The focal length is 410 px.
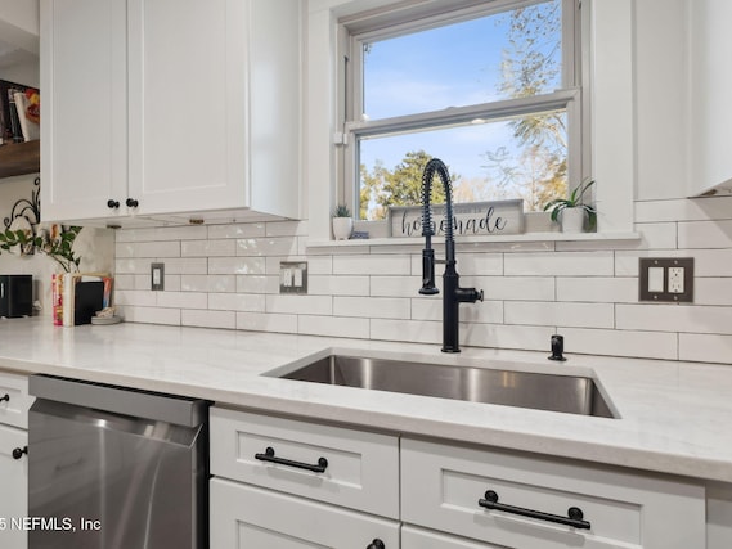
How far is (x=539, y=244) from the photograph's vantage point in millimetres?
1325

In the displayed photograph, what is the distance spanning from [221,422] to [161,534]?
32 centimetres

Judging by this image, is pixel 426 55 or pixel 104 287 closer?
pixel 426 55

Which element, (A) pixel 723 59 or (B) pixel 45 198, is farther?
(B) pixel 45 198

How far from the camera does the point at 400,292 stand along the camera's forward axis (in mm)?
1508

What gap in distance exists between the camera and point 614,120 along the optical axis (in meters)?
1.23

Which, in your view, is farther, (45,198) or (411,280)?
(45,198)

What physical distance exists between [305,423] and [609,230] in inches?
41.1

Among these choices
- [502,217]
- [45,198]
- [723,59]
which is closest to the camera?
[723,59]

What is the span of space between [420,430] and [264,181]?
1.05 m

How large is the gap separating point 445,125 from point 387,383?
1.00 metres

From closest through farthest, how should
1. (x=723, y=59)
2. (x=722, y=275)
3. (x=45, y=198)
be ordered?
(x=723, y=59) < (x=722, y=275) < (x=45, y=198)

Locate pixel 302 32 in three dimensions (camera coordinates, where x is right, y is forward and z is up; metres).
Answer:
(-0.26, 1.67, 0.98)

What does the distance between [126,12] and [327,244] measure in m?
1.19

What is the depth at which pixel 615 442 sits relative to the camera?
2.09 feet

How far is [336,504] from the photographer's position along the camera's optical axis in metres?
0.85

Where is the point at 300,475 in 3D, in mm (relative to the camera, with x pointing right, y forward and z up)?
(-141, 885, -433)

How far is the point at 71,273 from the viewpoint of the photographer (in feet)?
6.79

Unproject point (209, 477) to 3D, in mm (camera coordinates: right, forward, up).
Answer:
(-377, 990, -489)

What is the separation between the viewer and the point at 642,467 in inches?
24.3

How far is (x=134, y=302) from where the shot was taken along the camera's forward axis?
206 cm

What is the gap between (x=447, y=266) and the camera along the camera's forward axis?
1.29 metres

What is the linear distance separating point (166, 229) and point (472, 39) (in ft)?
5.21
